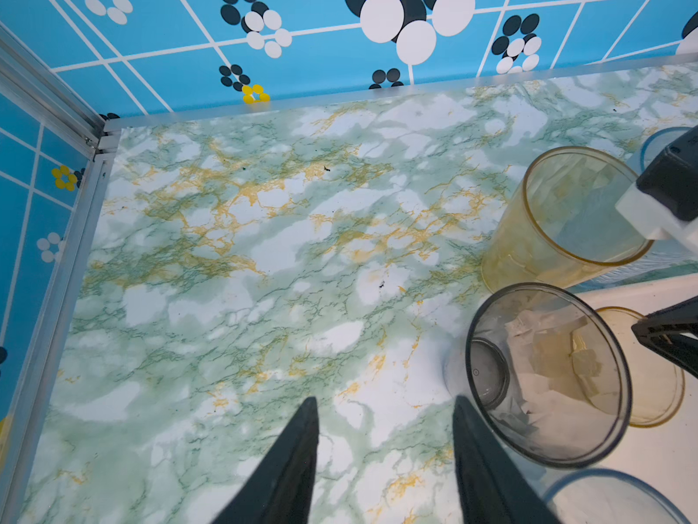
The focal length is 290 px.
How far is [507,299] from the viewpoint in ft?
0.55

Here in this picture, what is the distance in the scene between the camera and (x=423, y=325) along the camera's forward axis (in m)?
0.29

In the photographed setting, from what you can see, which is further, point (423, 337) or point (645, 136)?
point (645, 136)

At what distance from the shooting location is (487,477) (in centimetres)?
6.4

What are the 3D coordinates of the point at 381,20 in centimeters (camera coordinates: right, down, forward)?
(4.2, -28.6, 35.2)

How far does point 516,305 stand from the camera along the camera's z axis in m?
0.18

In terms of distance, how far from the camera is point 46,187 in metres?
0.42

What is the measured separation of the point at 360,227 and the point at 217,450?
0.24 meters

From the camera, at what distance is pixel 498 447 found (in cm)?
7.0

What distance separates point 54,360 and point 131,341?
2.87 inches

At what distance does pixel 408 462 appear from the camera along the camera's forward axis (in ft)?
0.85

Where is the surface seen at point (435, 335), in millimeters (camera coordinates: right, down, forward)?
(89, 68, 288)

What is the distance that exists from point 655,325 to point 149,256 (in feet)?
1.52

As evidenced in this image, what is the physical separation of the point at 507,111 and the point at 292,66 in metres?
0.30

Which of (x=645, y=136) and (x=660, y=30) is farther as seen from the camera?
(x=660, y=30)

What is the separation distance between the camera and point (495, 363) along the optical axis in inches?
10.52

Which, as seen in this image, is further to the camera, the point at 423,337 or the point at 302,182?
the point at 302,182
